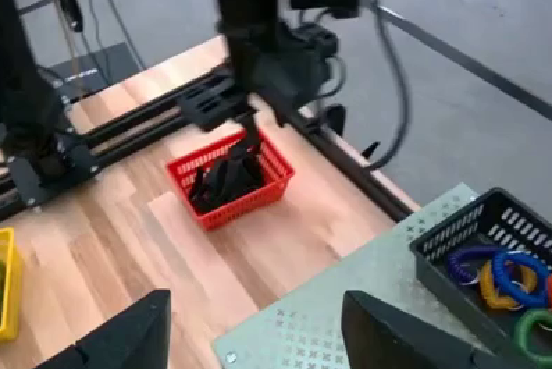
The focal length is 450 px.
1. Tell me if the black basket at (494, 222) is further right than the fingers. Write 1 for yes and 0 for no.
1
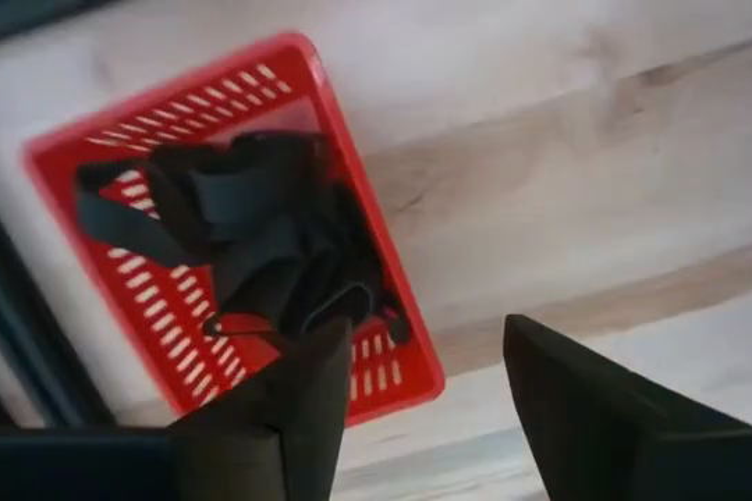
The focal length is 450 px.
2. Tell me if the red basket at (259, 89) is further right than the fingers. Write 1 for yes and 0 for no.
0
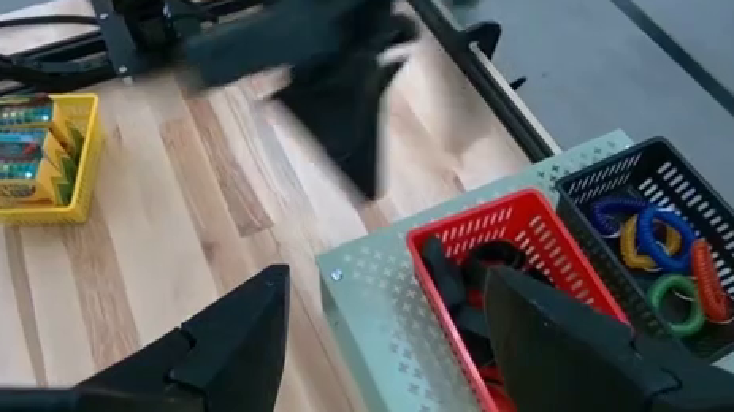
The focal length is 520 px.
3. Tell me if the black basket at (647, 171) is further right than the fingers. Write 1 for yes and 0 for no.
1
